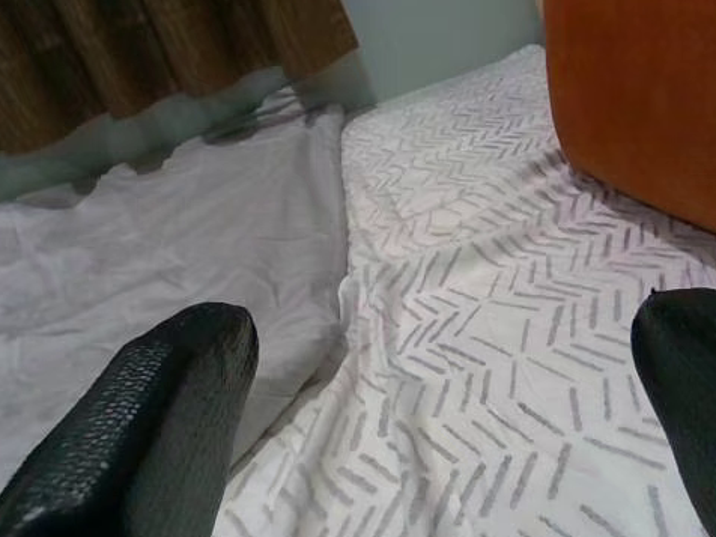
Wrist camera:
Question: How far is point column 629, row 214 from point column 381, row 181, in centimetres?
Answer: They're about 33.2 centimetres apart.

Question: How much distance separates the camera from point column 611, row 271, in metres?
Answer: It's roughly 0.425 metres from the lens.

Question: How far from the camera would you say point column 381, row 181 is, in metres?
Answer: 0.745 metres from the camera.

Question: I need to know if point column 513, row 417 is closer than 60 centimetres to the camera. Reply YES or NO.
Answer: YES.

